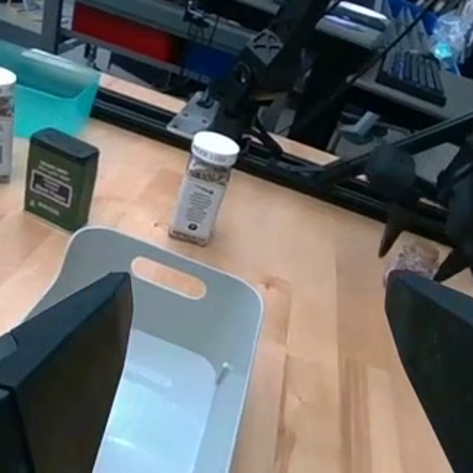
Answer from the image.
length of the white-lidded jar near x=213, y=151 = 110 mm
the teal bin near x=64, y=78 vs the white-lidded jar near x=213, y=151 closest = The white-lidded jar
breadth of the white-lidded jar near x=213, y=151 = 40 mm
